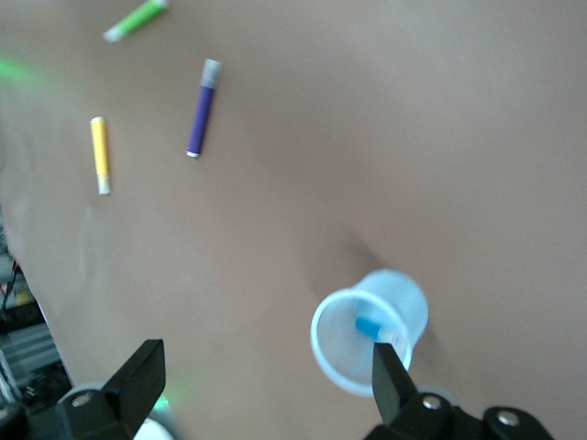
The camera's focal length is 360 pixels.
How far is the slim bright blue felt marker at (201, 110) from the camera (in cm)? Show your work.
Real size ≈ 13.2 cm
Opposite edges: (190, 156), (214, 60)
Size in pixels = √((214 - 190)² + (156 - 60)²) = 99 px
Depth = focal length · real size / size in pixels = 360 · 13.2 / 99 = 48.0 cm
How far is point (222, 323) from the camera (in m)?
0.514
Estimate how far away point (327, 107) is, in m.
0.397
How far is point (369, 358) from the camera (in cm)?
35.4
